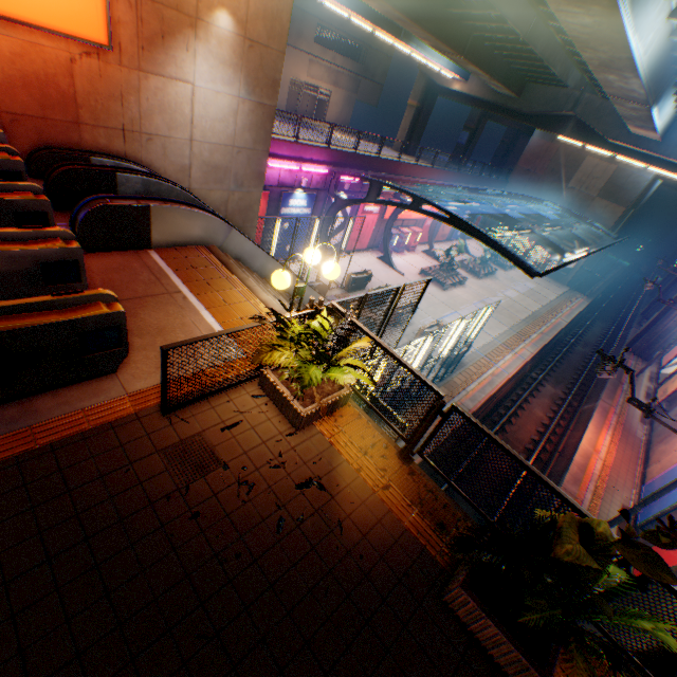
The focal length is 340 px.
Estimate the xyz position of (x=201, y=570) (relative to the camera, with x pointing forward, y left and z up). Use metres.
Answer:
(3.37, 1.36, -2.31)

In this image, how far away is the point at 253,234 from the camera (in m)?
14.8

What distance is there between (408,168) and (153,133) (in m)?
20.7

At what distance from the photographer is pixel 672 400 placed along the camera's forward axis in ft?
66.2

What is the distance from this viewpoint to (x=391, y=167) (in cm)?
2483

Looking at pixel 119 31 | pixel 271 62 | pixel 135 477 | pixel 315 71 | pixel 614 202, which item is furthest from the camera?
pixel 315 71

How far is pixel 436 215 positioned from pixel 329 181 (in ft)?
27.1

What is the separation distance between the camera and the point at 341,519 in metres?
4.17

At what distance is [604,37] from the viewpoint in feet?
35.0

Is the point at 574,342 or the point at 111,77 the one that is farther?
the point at 574,342

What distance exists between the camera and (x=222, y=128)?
37.1ft

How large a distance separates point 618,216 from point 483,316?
31.5 m

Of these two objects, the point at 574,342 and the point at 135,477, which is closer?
the point at 135,477

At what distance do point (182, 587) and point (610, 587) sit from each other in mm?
4146

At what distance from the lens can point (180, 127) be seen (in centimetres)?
1047

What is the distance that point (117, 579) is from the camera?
3133mm

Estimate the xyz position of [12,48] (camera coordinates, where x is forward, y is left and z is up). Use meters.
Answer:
(7.41, 7.14, 6.36)

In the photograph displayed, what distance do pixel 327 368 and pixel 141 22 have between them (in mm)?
10262

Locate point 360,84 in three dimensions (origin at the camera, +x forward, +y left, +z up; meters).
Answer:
(42.94, -2.75, 32.27)

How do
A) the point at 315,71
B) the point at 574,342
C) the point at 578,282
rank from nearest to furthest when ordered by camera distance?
the point at 574,342
the point at 315,71
the point at 578,282

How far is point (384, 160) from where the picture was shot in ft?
78.2

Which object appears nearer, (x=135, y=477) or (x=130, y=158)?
(x=135, y=477)

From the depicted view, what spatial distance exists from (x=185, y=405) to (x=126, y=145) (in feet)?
30.4
